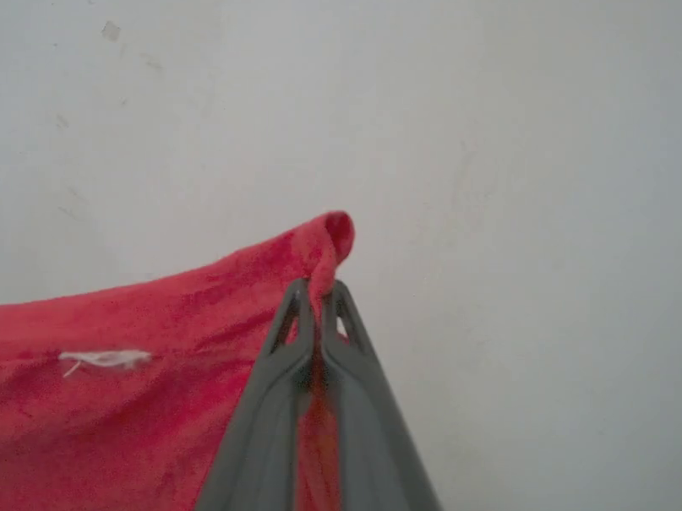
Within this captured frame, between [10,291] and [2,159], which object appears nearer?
[2,159]

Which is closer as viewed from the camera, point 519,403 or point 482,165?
point 482,165

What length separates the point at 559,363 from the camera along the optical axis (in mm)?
476

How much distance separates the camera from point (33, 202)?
430mm

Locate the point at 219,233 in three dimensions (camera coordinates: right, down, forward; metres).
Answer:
(-0.129, -0.023, 0.434)

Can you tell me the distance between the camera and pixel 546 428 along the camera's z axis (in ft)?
1.678

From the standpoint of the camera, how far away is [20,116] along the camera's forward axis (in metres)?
0.409

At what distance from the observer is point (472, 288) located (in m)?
0.445

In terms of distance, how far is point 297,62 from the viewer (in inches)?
15.21

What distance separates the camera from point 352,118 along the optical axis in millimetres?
398

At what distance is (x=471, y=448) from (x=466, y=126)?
0.385 meters

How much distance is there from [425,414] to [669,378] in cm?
27.2

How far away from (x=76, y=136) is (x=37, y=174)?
6.3 cm

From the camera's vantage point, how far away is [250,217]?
0.427 metres

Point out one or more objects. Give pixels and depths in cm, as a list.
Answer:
- wall (584, 147): 39.7 cm

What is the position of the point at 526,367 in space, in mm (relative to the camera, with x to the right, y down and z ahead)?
(207, 125, 480)

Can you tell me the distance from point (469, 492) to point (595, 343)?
0.842ft

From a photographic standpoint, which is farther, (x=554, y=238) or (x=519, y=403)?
(x=519, y=403)
